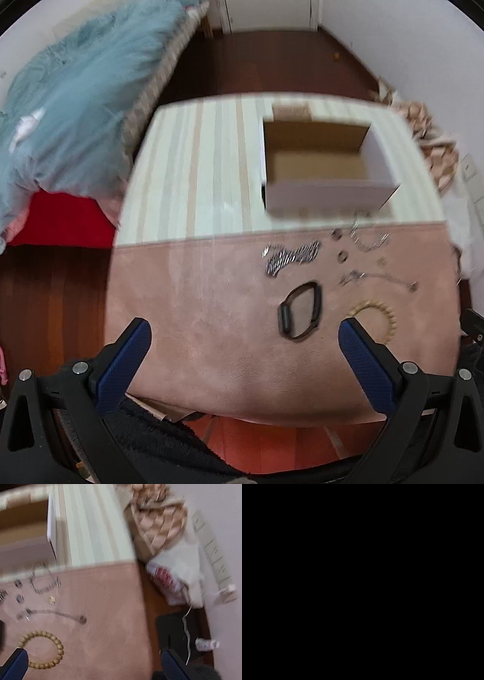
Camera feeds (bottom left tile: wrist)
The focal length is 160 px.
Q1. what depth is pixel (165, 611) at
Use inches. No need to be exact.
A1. approximately 30 inches

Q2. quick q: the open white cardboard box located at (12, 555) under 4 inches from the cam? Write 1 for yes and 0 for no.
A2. 0

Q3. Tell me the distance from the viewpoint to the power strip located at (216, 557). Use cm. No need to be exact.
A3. approximately 63 centimetres

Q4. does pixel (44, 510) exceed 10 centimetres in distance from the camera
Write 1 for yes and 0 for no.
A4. 1

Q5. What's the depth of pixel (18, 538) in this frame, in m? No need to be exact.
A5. approximately 0.30 metres

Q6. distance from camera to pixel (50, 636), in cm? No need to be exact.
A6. approximately 24 centimetres

